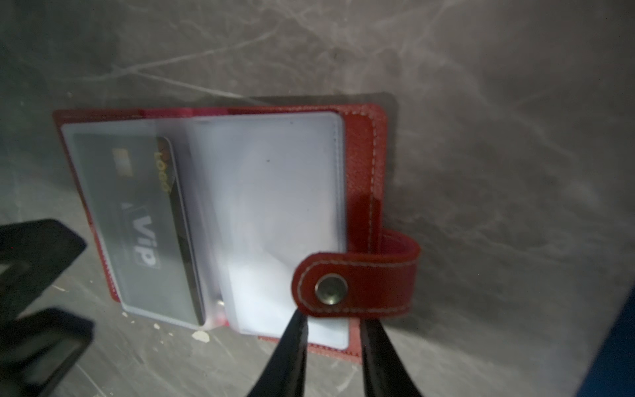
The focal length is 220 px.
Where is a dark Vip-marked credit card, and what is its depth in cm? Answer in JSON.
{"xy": [124, 166], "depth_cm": 10.0}
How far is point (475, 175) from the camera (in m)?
0.071
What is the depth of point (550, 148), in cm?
6.4
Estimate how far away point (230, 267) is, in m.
0.105
